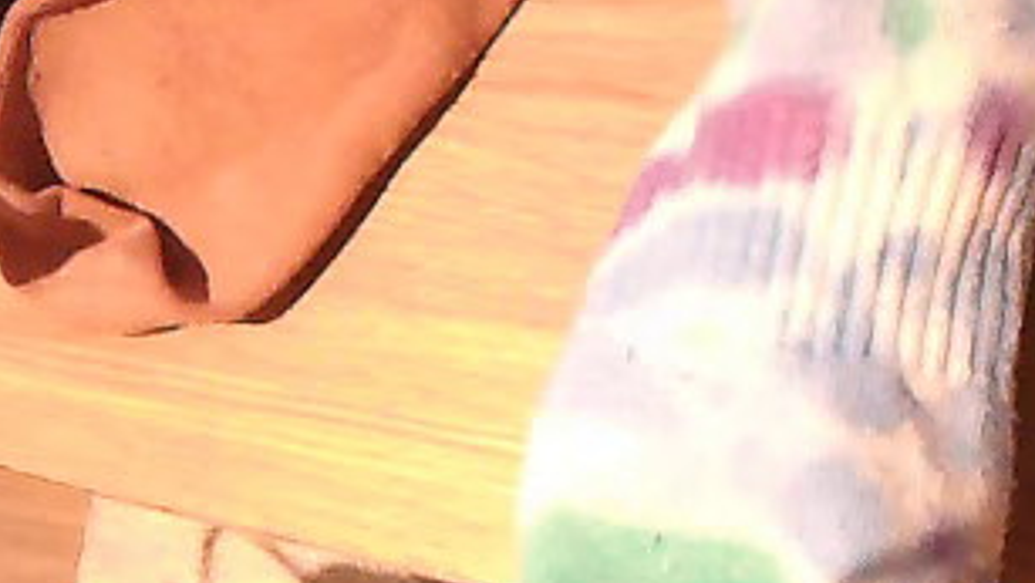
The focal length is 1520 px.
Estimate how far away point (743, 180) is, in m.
0.21
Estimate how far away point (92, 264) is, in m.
0.31
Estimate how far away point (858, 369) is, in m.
0.21
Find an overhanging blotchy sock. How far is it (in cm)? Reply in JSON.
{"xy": [766, 470], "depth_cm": 20.7}
